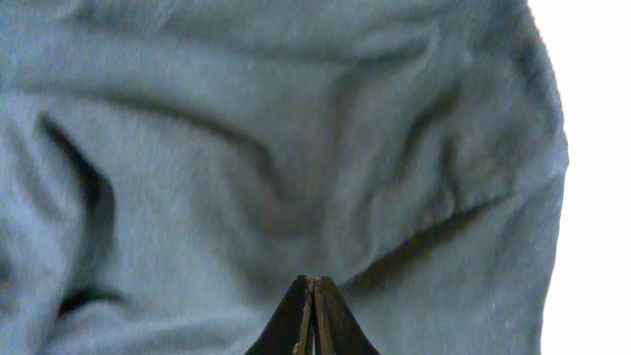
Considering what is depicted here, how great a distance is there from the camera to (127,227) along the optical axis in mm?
142

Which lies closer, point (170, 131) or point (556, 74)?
point (556, 74)

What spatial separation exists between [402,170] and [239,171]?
67 millimetres

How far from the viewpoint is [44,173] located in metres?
0.138

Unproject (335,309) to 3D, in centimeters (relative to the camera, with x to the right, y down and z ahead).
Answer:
(0.5, 2.9, 7.0)

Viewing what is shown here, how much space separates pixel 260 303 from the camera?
0.141 m

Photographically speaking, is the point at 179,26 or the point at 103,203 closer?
the point at 179,26

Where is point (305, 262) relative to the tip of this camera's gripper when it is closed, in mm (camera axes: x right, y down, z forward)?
(-3, 3, 45)

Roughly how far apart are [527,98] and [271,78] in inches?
3.78

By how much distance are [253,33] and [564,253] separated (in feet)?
0.490

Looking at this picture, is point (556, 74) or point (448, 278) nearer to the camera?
point (556, 74)

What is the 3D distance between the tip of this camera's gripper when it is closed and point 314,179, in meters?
0.050

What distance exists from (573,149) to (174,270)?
167mm

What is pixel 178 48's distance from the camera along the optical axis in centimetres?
12.6

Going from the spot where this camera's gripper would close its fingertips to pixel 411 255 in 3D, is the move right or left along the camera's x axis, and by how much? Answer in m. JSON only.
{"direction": "right", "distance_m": 0.042}

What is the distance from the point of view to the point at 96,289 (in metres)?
0.150

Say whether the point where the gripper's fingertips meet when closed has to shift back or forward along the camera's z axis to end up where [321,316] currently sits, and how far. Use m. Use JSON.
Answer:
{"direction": "back", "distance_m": 0.027}

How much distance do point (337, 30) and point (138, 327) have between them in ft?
0.515

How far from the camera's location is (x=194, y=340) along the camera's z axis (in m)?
0.150

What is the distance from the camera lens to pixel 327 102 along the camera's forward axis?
0.126 meters

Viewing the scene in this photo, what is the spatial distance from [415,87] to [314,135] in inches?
1.69

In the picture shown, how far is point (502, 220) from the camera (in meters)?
0.127

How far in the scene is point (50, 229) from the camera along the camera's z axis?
0.143m

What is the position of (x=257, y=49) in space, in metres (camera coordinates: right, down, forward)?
(-0.021, -0.049, 0.123)

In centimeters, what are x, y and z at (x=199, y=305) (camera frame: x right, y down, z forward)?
(-5.0, 5.7, 14.2)
